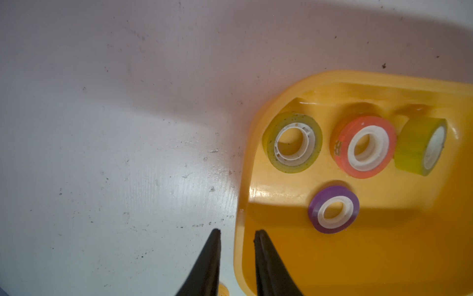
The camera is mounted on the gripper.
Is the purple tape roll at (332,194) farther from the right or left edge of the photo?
left
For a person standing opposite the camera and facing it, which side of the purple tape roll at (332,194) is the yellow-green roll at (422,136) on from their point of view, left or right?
left
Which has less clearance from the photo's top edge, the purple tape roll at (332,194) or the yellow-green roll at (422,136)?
the yellow-green roll
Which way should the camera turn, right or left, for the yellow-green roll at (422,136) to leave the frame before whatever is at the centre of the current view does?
left
